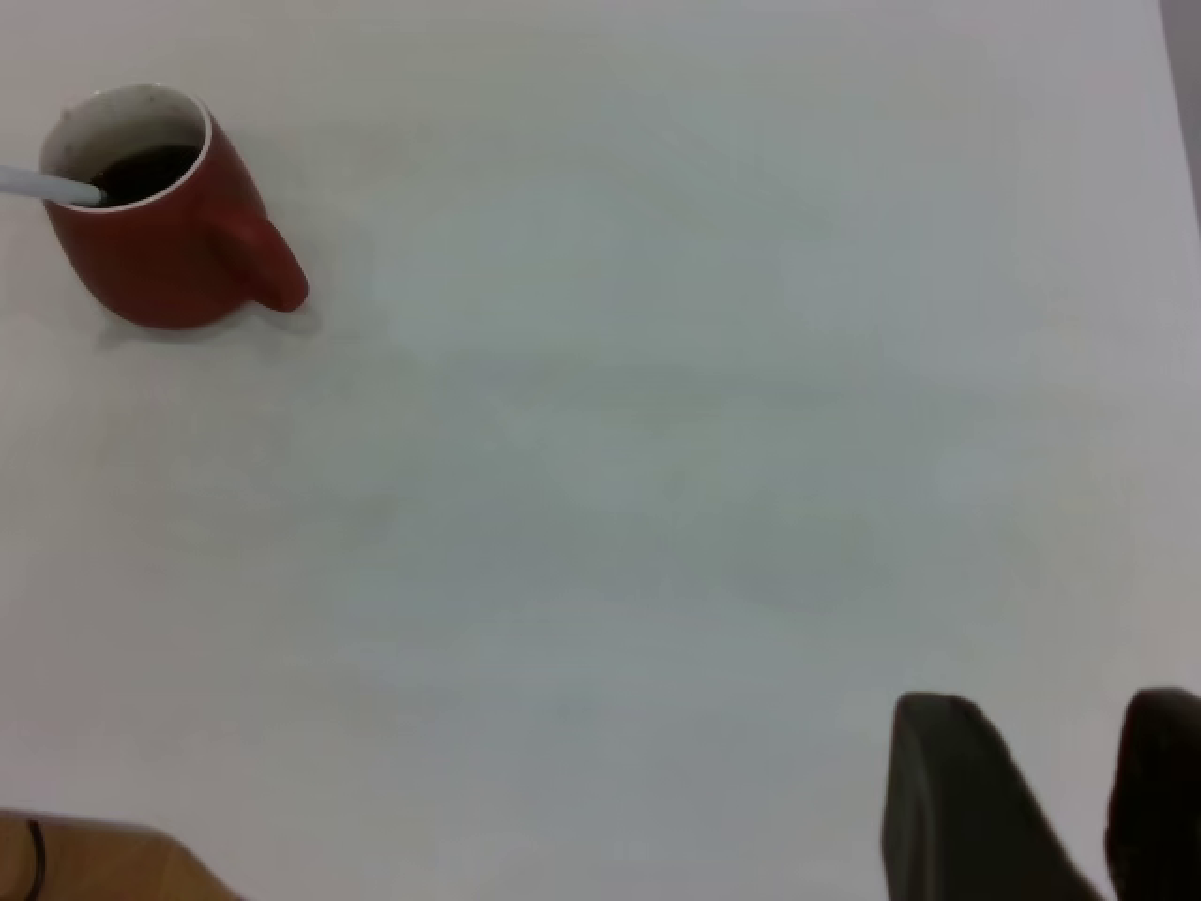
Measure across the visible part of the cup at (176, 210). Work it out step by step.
True size ≈ 9.3 cm
Endpoints: (73, 268), (247, 172)
Apparent size = √((247 - 73)² + (268 - 172)²) = 199 px
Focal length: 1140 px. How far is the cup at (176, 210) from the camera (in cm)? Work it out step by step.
Depth = focal length × true size / apparent size = 1140 × 9.3 / 199 = 53.3 cm
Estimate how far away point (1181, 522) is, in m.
0.521
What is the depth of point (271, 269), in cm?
54.3
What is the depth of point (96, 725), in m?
0.481
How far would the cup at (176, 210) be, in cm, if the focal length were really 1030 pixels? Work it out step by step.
Depth = focal length × true size / apparent size = 1030 × 9.3 / 199 = 48.1 cm
